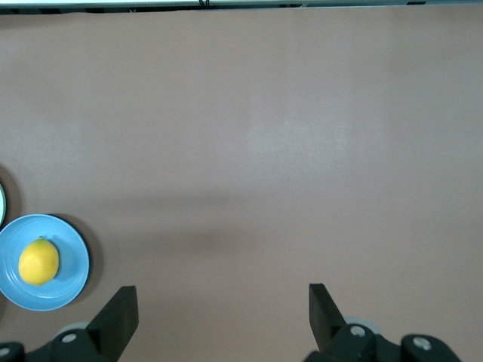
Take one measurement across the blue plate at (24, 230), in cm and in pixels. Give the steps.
Real size ≈ 19.6 cm
Edges: (44, 214), (44, 310)
Size in the image = 310 - 214 = 96 px
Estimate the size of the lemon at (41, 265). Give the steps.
Real size ≈ 7.5 cm
Edges: (24, 248), (53, 277)
Size in the image = √((53 - 24)² + (277 - 248)²) = 41 px
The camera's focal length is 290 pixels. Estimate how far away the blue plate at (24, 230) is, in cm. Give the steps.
Depth = focal length · real size / size in the image = 290 · 19.6 / 96 = 59.2 cm
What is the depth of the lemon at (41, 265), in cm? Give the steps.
Depth = focal length · real size / size in the image = 290 · 7.5 / 41 = 53.0 cm
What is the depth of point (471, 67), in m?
0.569
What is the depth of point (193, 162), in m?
0.591
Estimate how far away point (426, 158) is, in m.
0.581
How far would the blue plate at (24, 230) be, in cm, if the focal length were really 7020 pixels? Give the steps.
Depth = focal length · real size / size in the image = 7020 · 19.6 / 96 = 1433.2 cm
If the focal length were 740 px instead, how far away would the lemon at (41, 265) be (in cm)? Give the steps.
Depth = focal length · real size / size in the image = 740 · 7.5 / 41 = 135.4 cm
